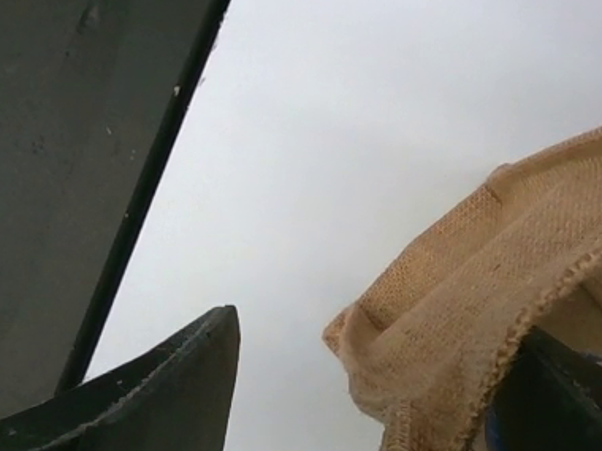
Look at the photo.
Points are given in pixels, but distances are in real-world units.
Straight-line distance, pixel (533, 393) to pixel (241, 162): 26.1 cm.
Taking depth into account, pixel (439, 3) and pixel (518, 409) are 29.6 cm apart.
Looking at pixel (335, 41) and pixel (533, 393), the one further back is pixel (335, 41).
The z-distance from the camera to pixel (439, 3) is 35.9 cm.
